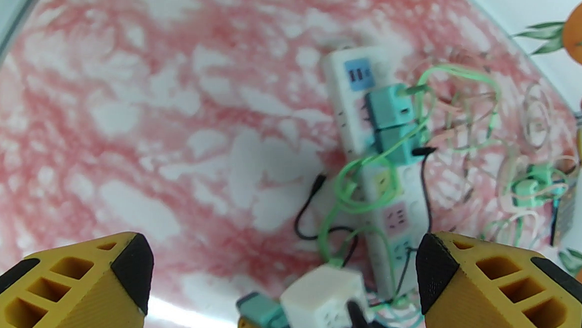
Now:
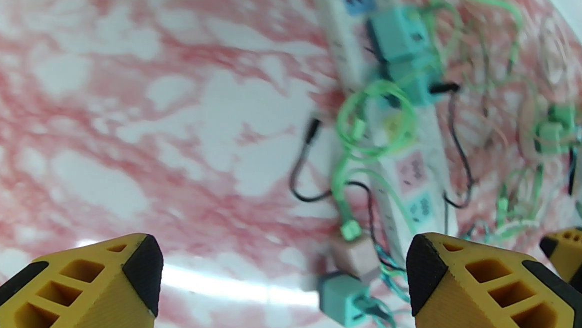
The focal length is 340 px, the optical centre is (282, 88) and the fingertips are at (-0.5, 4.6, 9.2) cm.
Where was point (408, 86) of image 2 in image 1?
[396, 150]
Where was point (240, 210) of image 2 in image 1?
[254, 241]
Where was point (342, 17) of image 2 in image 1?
[346, 93]
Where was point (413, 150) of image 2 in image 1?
[398, 201]
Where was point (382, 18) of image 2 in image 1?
[377, 95]
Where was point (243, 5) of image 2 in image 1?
[268, 77]
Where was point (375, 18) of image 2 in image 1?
[372, 95]
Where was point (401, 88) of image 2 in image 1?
[389, 151]
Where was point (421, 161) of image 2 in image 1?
[404, 210]
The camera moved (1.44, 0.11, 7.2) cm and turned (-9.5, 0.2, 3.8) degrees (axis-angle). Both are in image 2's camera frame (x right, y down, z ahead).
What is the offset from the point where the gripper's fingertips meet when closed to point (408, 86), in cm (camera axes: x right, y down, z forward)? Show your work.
In image 1: (396, 150)
Lens distortion: too large to triangulate
Estimated depth ≈ 25.1 cm
Right of the camera ≈ 9.9 cm
Down from the camera ≈ -0.2 cm
Offset = (right, down, depth) - fingertips = (9.9, -0.2, 25.1) - (-0.5, 4.6, 9.2) = (10.4, -4.8, 15.9) cm
Would the fingertips close on that exact spot? no
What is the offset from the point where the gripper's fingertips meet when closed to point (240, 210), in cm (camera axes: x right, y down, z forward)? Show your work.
In image 1: (254, 241)
Lens distortion: too large to triangulate
Estimated depth ≈ 26.3 cm
Right of the camera ≈ -3.4 cm
Down from the camera ≈ 10.0 cm
Offset = (right, down, depth) - fingertips = (-3.4, 10.0, 26.3) - (-0.5, 4.6, 9.2) = (-2.9, 5.4, 17.1) cm
Would the fingertips close on that exact spot? no
